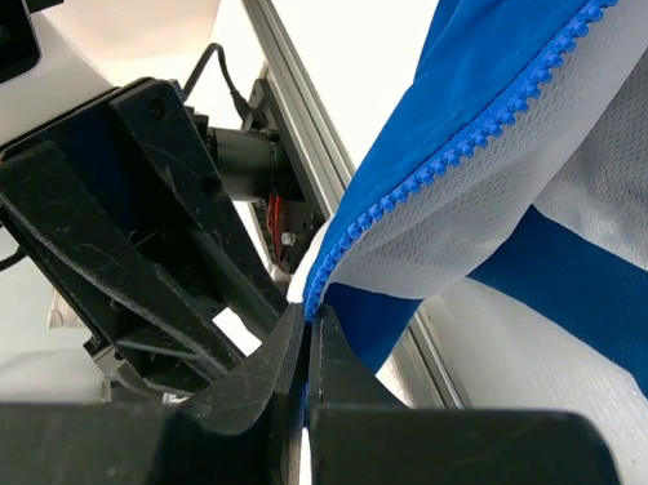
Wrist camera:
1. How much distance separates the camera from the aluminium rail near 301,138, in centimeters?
41.7
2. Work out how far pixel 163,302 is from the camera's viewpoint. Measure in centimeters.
16.4
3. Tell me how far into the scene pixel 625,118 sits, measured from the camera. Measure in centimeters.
17.4
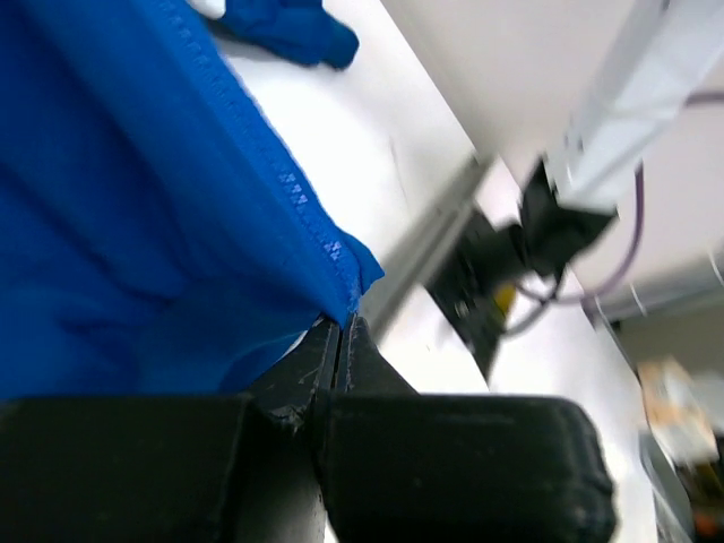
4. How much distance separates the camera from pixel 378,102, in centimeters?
48.9
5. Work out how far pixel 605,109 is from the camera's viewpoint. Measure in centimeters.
31.5
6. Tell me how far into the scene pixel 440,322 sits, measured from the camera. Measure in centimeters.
40.3
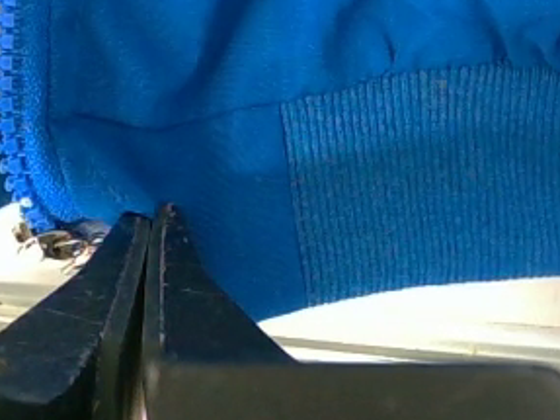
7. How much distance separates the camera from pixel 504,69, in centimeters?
15.9
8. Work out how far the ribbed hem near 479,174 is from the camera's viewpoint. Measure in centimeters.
16.1
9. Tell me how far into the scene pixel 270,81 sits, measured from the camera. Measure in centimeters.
16.1
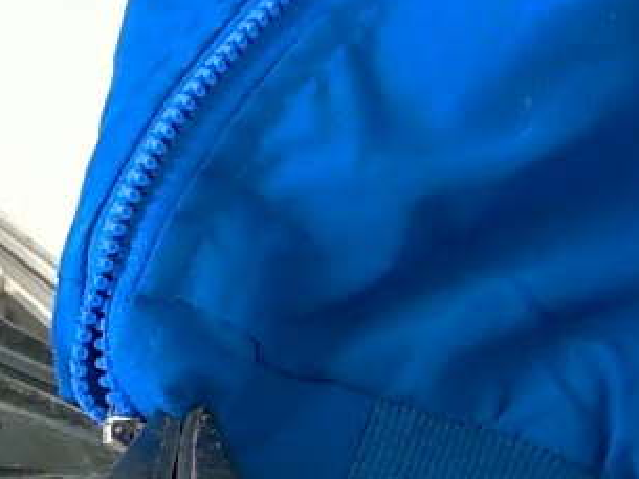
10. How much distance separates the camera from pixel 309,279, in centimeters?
15.9
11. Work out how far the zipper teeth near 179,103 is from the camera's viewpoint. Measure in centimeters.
15.3
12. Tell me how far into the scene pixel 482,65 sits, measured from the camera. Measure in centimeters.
16.6
